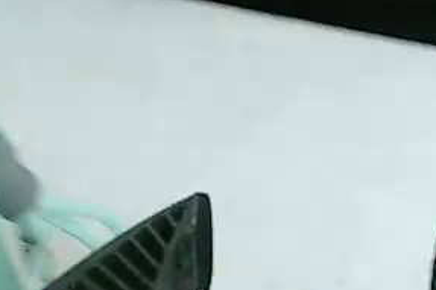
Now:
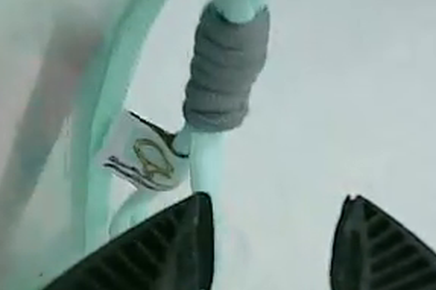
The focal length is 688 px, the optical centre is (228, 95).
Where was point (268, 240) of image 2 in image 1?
out of view
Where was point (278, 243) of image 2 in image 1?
out of view
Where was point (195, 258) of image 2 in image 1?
on the gripper
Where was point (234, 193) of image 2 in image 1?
hidden
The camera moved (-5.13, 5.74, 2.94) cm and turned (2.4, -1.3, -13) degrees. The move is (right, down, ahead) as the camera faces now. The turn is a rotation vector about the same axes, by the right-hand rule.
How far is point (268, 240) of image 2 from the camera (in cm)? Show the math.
In image 1: out of view, so can't triangulate
Depth by eye ~ 30.5 cm
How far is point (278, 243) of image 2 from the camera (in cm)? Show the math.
In image 1: out of view, so can't triangulate
Depth by eye ~ 30.5 cm
